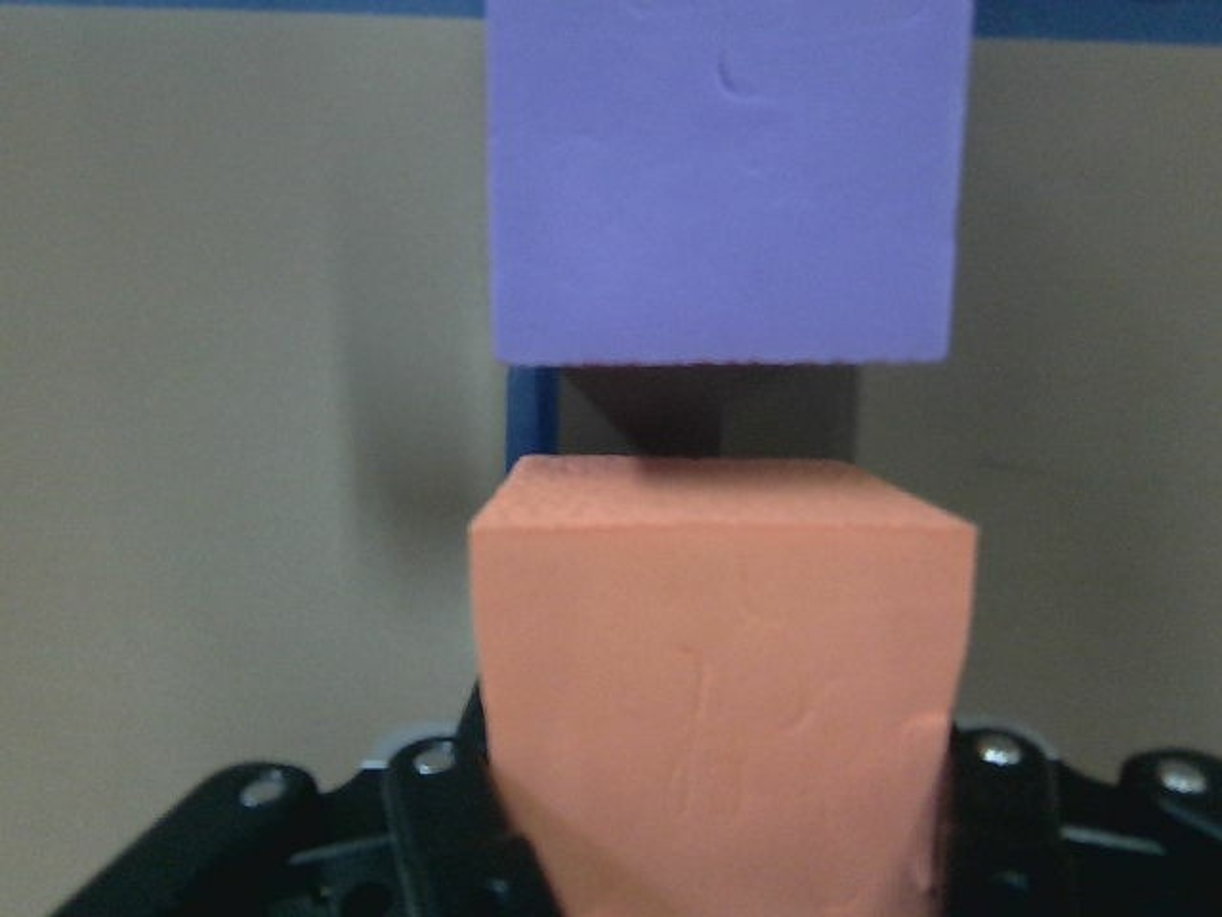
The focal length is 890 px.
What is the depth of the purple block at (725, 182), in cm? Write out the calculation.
Real size ≈ 5.8 cm
Edge pixels: (491, 182), (957, 182)
Apparent size = 957 - 491 = 466 px
Distance = focal length * real size / apparent size = 890 * 5.8 / 466 = 11.1 cm
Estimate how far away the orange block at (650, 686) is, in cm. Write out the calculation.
Real size ≈ 5.8 cm
Edge pixels: (484, 686), (955, 686)
Apparent size = 955 - 484 = 471 px
Distance = focal length * real size / apparent size = 890 * 5.8 / 471 = 11.0 cm
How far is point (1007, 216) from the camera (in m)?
0.17
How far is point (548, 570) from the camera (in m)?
0.11
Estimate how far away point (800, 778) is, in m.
0.11
